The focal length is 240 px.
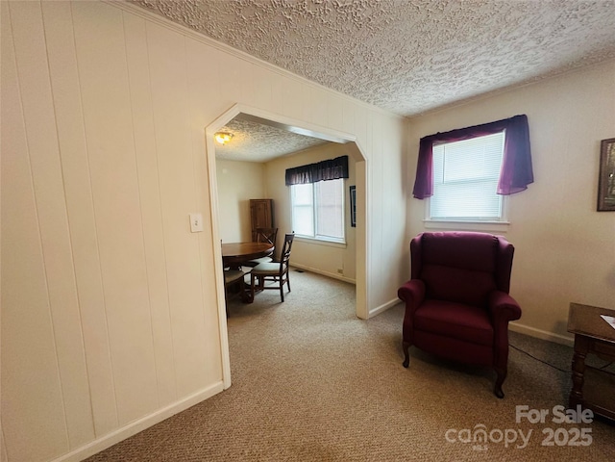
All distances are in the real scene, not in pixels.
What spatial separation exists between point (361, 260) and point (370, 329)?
0.78 meters

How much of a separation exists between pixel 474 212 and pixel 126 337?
3442 mm

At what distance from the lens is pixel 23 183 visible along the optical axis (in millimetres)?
1125

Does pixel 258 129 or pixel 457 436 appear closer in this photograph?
pixel 457 436

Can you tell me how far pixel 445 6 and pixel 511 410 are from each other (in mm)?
2557

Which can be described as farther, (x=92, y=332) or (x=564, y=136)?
(x=564, y=136)

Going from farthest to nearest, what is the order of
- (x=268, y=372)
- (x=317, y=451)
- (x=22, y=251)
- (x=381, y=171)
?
(x=381, y=171), (x=268, y=372), (x=317, y=451), (x=22, y=251)

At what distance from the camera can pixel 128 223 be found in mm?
1396

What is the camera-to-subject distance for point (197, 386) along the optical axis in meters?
1.73

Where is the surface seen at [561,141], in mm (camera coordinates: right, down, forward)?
(2347, -830, 2205)

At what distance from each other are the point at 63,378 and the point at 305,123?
2.30 metres

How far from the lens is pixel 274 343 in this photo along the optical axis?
2.47 m

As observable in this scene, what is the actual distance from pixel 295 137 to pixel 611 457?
4110mm

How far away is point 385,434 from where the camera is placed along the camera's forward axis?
145 centimetres

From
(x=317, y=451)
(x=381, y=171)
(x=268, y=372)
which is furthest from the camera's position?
(x=381, y=171)

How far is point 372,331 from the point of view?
2643 mm

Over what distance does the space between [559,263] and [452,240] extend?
1011 millimetres

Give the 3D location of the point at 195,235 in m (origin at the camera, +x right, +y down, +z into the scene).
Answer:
(-0.77, 0.03, 1.64)

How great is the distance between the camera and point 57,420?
4.16ft

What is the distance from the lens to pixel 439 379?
1.89 metres

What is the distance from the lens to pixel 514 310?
1.67 metres

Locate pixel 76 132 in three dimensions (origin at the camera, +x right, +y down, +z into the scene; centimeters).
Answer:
(-119, -51, 123)
